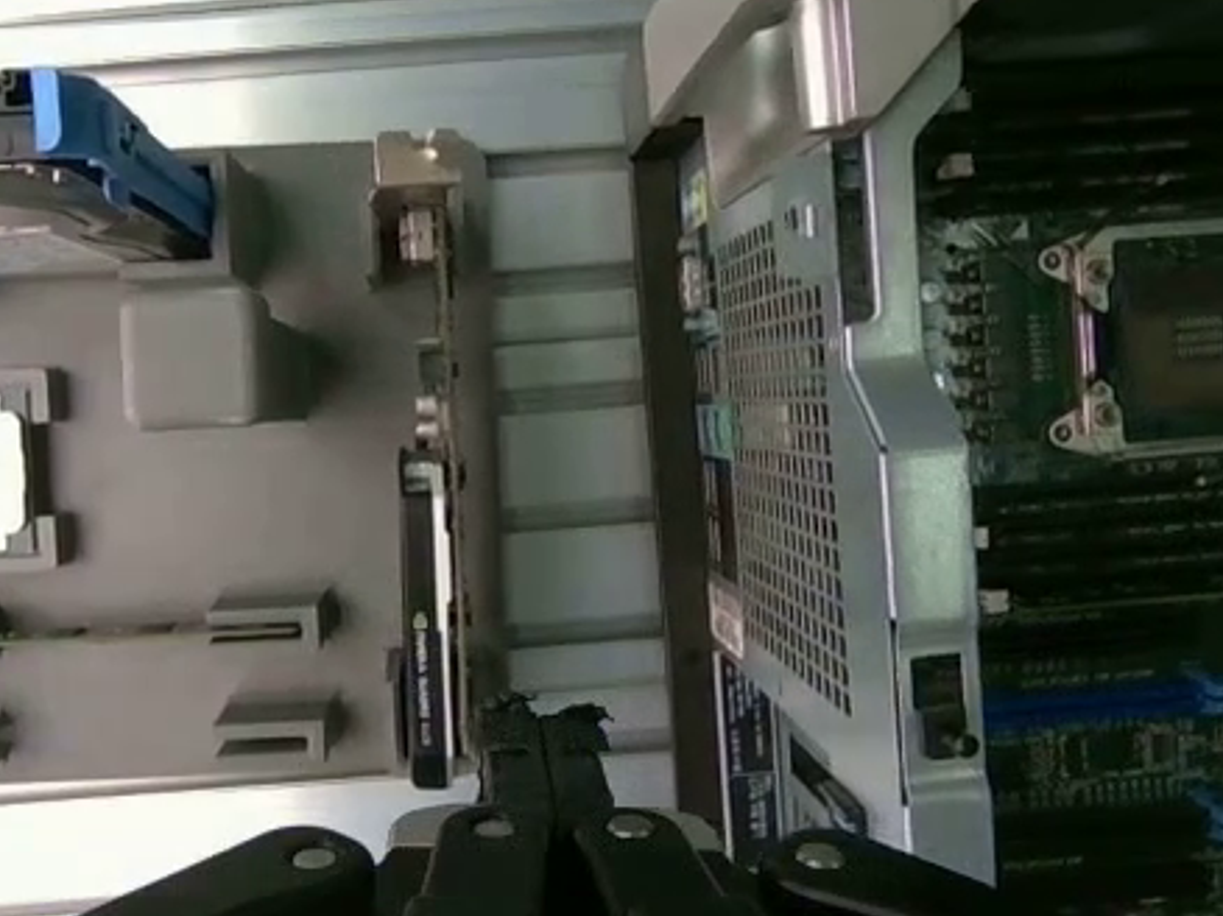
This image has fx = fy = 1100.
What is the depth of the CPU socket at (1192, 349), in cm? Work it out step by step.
Physical size: about 7.3 cm
Endpoints: (1186, 225), (1198, 451)
Size in the image = sqrt((1198 - 1186)^2 + (451 - 225)^2) = 226 px
Depth = focal length * physical size / size in the image = 1100 * 7.3 / 226 = 35.5 cm
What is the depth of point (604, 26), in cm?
36.8
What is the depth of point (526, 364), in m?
0.37
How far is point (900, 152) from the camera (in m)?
0.22
